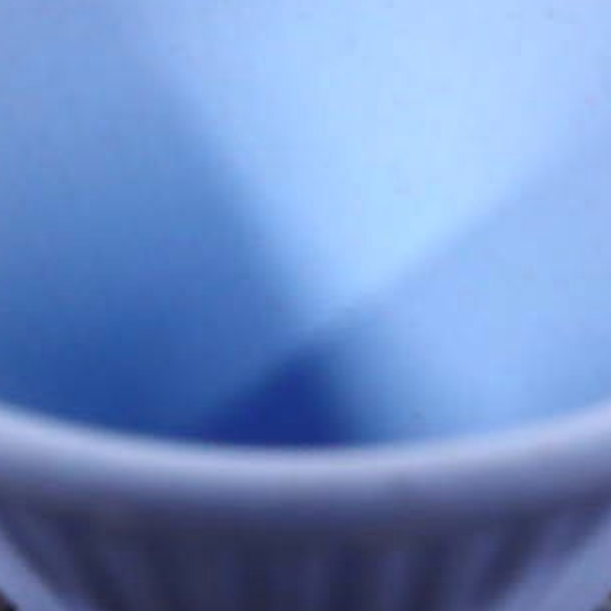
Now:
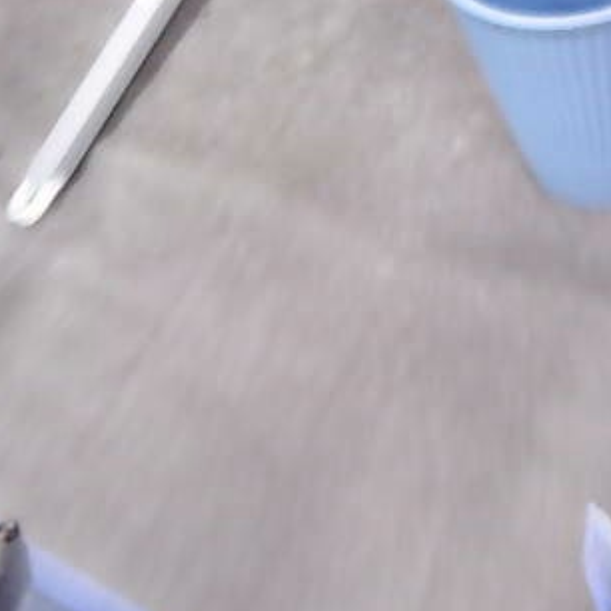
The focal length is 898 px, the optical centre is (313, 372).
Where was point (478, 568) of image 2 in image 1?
out of view
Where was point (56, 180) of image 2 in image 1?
out of view
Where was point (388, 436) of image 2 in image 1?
out of view
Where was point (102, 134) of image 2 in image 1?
out of view
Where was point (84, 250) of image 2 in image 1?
out of view
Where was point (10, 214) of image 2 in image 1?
out of view
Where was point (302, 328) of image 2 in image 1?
out of view
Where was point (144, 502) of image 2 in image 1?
out of view
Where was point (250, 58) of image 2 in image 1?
out of view
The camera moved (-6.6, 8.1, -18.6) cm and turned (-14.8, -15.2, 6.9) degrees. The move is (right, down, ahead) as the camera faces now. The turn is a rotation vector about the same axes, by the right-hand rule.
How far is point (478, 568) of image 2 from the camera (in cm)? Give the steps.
Same point in image 1: out of view, so can't triangulate
Depth by eye ≈ 28.6 cm
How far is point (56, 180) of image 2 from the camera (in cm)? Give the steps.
Same point in image 1: out of view, so can't triangulate
Depth by eye ≈ 40.7 cm
